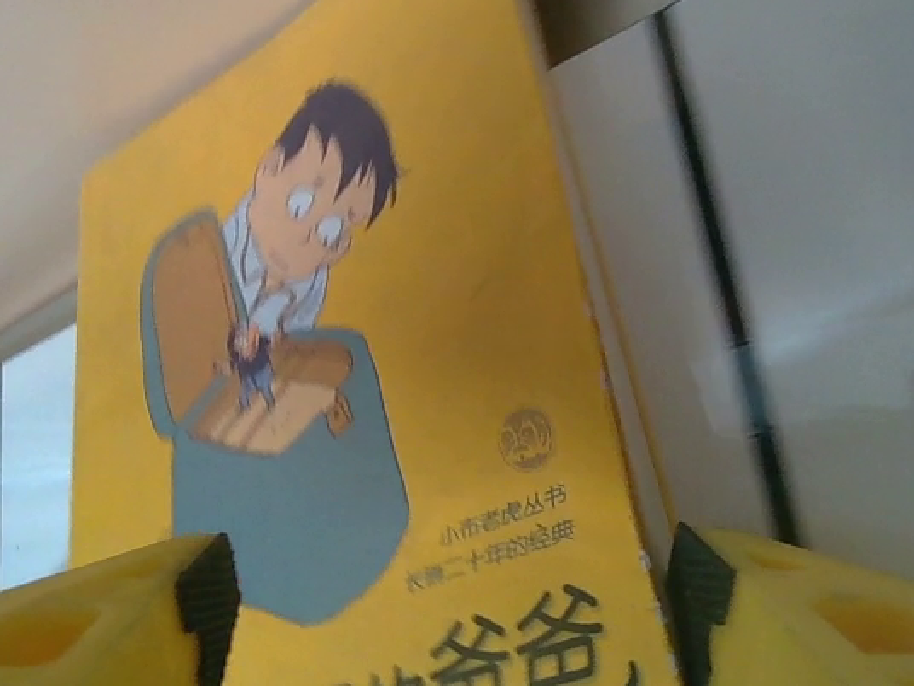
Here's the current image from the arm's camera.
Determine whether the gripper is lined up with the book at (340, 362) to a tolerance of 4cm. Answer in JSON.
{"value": true}

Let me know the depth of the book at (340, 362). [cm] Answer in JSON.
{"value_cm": 13}

